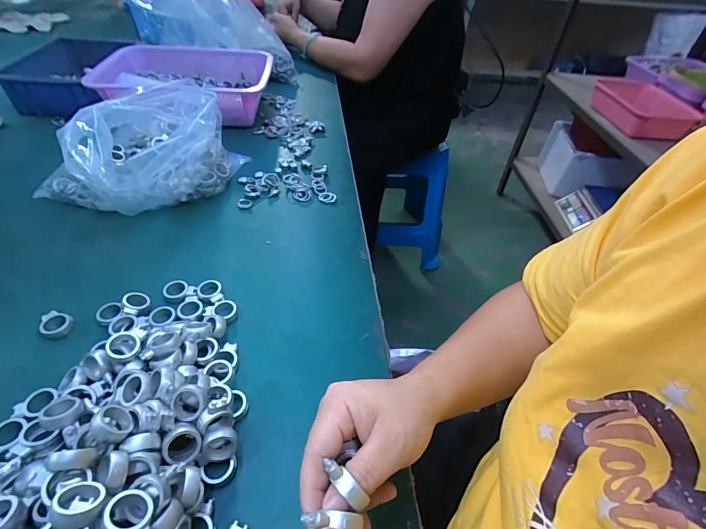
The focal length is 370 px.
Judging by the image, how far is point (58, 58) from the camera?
0.802 metres

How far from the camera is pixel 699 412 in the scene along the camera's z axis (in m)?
0.158

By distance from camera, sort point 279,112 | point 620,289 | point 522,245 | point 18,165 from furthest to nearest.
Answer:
point 522,245
point 279,112
point 18,165
point 620,289

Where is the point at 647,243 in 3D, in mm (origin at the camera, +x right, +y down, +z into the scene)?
(161, -11, 204)

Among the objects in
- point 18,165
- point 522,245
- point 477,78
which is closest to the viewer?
point 18,165

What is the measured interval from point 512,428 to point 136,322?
348 mm

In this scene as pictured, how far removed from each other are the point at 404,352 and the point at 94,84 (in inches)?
27.45

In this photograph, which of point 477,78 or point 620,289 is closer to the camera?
point 620,289

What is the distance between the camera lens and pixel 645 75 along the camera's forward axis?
3.991 ft

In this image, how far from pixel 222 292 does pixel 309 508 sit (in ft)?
0.856

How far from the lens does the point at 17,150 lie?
62.4 centimetres

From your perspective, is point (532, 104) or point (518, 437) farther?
point (532, 104)

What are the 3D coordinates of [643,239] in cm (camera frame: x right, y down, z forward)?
(16.1, -1.4, 20.8)

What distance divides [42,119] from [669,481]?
973mm

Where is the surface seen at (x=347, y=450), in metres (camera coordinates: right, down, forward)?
(-0.004, 0.122, 0.245)

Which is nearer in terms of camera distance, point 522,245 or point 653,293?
point 653,293

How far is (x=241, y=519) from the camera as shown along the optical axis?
27.4 cm

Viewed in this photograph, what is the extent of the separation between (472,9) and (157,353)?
2.167m

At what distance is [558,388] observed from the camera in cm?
22.1

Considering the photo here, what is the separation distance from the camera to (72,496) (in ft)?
0.729

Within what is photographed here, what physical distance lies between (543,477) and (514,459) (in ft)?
0.076

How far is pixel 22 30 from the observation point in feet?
3.317

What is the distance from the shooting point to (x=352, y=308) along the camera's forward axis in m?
0.423
